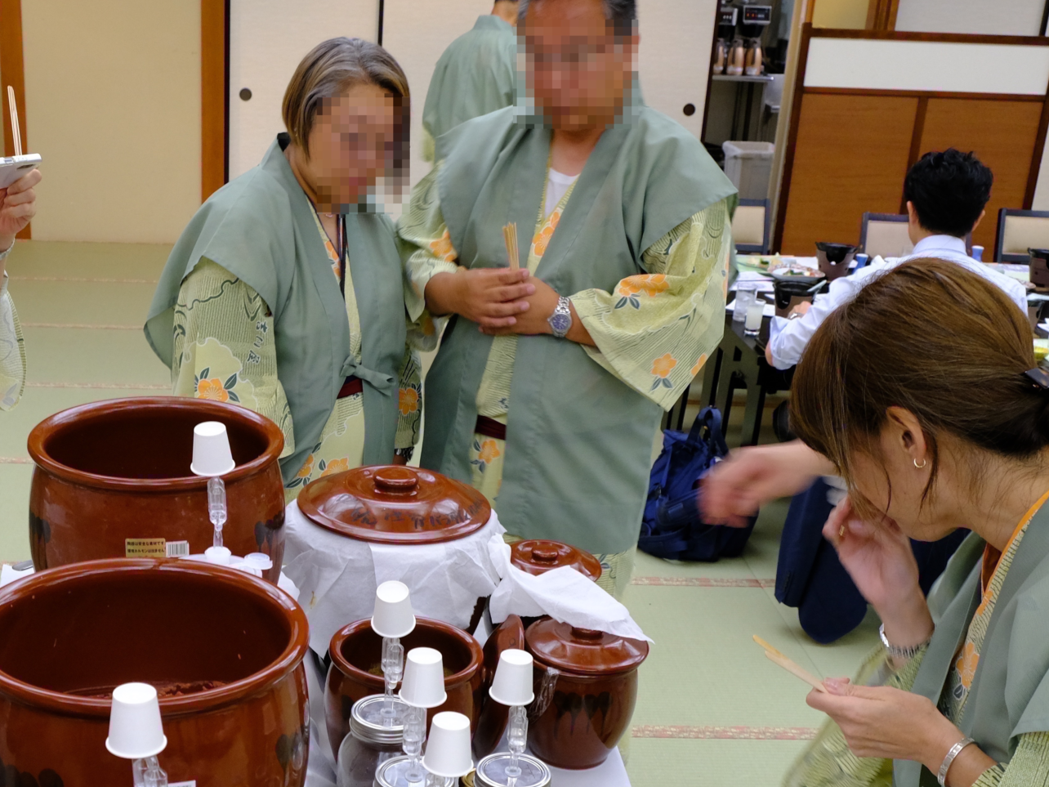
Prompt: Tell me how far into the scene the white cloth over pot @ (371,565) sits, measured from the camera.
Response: 193.9 centimeters or so.

